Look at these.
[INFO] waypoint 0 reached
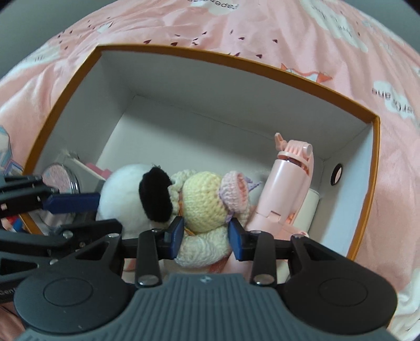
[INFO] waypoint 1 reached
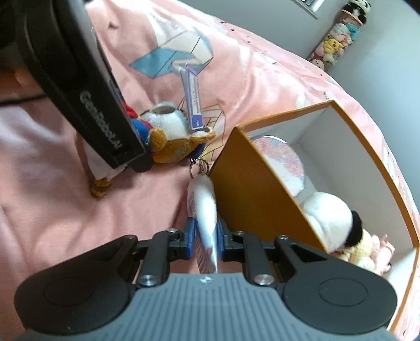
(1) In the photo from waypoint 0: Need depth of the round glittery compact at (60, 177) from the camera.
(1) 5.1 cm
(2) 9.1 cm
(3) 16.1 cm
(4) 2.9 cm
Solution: (3)
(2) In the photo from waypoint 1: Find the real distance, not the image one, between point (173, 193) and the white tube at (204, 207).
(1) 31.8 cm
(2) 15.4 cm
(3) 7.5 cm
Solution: (3)
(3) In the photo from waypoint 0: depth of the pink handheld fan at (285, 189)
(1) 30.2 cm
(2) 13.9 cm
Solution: (2)
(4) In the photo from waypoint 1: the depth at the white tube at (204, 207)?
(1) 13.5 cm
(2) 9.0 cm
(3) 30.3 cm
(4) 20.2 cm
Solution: (1)
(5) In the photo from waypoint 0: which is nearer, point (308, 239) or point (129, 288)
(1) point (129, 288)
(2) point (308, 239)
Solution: (1)
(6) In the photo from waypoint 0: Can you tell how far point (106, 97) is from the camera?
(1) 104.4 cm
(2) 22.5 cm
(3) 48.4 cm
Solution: (2)
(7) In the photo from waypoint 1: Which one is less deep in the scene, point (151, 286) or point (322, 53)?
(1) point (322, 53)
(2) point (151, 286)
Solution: (2)
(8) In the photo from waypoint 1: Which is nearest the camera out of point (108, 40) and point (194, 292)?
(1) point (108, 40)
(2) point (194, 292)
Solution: (2)
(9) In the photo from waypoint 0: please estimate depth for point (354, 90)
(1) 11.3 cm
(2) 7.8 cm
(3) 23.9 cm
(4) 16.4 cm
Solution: (3)
